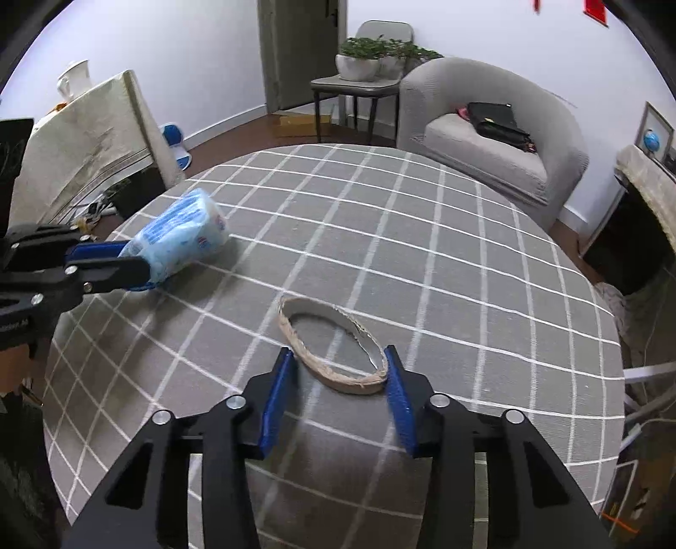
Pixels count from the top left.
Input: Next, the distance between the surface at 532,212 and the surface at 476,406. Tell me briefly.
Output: My estimate is 92.4cm.
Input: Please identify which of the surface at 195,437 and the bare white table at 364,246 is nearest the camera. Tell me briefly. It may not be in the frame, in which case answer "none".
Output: none
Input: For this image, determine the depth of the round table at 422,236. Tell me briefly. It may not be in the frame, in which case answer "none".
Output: 18.4cm.
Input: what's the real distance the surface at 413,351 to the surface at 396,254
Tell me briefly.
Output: Around 7.0cm, point to point.
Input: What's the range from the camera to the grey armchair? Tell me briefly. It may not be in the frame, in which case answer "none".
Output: The depth is 73.8cm.
